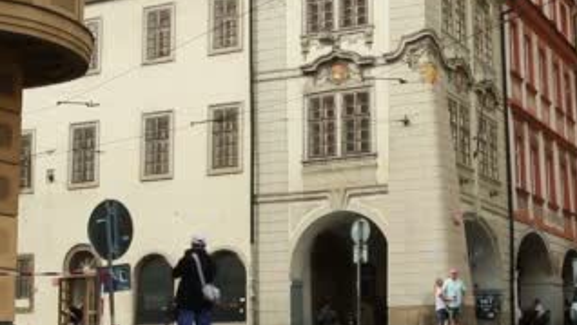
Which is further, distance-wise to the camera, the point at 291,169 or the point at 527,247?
the point at 527,247

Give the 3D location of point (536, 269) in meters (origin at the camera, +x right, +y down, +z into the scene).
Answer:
(8.84, 3.83, 40.48)

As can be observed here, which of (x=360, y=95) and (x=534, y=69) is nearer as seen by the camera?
(x=360, y=95)

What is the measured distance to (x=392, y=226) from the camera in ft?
102

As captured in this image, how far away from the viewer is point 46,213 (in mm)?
37439

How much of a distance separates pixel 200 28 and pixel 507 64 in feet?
33.9

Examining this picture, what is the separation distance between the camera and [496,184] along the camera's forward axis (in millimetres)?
35130

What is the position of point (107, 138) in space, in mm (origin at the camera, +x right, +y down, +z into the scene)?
(-5635, -738, 36678)

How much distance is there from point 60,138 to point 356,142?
1090cm

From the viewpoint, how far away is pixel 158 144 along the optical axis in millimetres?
35617

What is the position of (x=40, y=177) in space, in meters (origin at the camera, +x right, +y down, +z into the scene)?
(-7.97, 0.47, 37.97)

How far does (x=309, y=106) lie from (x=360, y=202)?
3.25 metres

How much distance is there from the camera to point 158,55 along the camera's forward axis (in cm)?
3621

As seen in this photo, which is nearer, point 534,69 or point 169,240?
point 169,240

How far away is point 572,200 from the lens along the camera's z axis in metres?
45.0

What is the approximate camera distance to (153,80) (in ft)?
118

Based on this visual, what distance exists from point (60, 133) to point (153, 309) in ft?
22.8

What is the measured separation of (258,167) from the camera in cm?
3327

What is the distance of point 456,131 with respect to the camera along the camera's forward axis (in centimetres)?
3237

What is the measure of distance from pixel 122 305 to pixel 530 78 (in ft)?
54.6

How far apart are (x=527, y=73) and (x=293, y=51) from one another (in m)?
11.1
